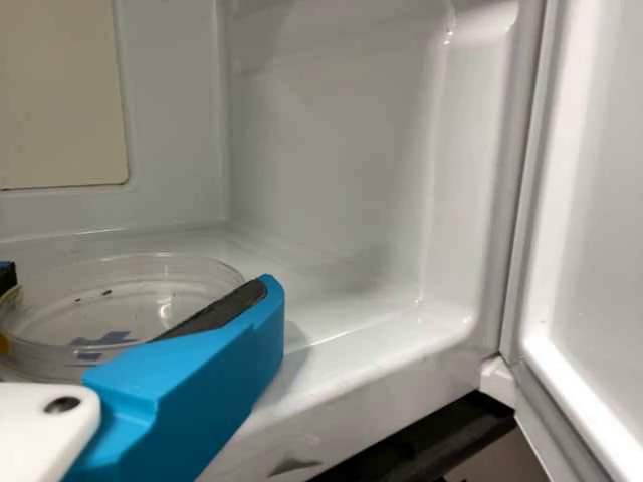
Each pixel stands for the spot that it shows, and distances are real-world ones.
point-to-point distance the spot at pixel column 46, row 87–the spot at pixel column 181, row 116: 9.6 cm
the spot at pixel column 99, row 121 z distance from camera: 35.1 cm
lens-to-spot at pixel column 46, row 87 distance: 32.7 cm
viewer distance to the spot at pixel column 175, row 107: 37.4 cm
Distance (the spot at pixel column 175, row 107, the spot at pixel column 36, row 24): 10.6 cm
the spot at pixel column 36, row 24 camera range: 31.0 cm
